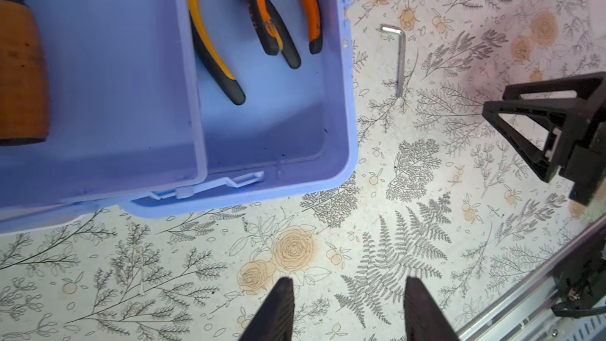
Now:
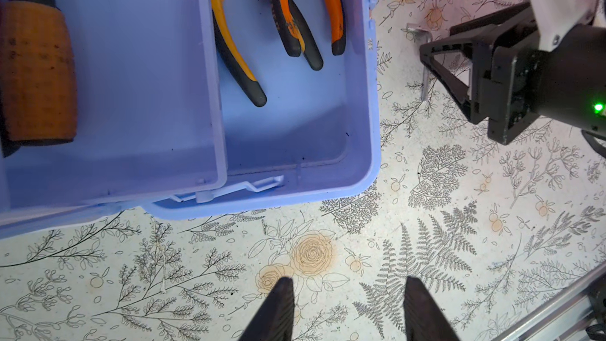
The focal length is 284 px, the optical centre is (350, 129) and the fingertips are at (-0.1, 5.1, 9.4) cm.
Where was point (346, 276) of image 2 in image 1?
[327, 269]
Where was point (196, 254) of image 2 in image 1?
[175, 255]
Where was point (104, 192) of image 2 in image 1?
[80, 191]
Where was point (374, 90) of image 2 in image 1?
[351, 88]
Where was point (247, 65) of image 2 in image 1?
[225, 64]
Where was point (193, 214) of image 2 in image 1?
[172, 212]
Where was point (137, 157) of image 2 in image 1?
[114, 156]
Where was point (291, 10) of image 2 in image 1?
[268, 10]
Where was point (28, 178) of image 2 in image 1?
out of view
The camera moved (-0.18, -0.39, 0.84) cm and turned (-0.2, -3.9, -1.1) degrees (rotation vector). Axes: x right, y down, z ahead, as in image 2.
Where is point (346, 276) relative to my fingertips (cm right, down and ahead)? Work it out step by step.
In image 1: (327, 269)
Lens distortion: small
With the camera's turn undone = (327, 269) rotated by (0.2, 3.9, 1.1) degrees = (344, 267)
Parallax in y = 267 − 276 = -9 px, too small to triangulate
Estimated depth ≈ 27.3 cm
Right of the camera ≈ -0.4 cm
Down from the camera ≈ 13.2 cm
From the fingertips = (right, down, depth) − fingertips = (-0.4, 13.2, 27.3) − (-0.1, 5.1, 9.4) = (-0.3, 8.1, 17.9) cm
Between the fingers? no
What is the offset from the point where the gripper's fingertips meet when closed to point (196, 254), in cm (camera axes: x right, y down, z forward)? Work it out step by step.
In image 1: (175, 255)
Lens distortion: small
With the camera's turn undone = (175, 255) rotated by (0.2, 3.9, 1.1) degrees = (199, 246)
Parallax in y = 246 − 254 = -8 px, too small to triangulate
Estimated depth ≈ 24.6 cm
Right of the camera ≈ -13.3 cm
Down from the camera ≈ 10.1 cm
From the fingertips = (right, down, depth) − fingertips = (-13.3, 10.1, 24.6) − (-0.1, 5.1, 9.4) = (-13.2, 5.0, 15.2) cm
Between the fingers? no
